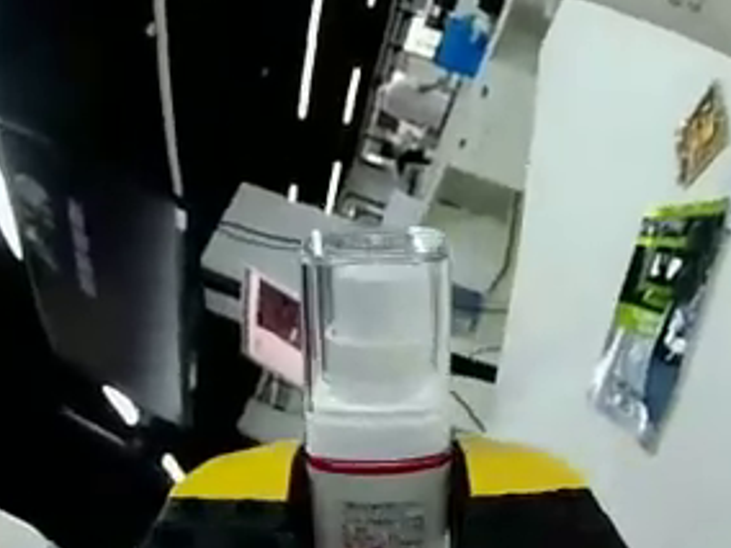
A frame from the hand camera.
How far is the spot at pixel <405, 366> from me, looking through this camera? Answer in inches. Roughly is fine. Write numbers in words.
Four inches
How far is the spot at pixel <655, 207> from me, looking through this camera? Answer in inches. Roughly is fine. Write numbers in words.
Fifteen inches
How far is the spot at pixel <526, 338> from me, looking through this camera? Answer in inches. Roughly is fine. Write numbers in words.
Twenty-five inches
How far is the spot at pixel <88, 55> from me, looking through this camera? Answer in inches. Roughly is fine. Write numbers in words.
One hundred two inches
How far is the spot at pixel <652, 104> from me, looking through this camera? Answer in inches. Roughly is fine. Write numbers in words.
Seventeen inches
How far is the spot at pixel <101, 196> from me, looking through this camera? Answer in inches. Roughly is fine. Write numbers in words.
Twenty-six inches
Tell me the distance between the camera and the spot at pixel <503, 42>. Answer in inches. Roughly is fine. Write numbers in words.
Ninety-nine inches
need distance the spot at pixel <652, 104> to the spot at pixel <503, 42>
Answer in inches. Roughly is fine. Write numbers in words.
Ninety-three inches
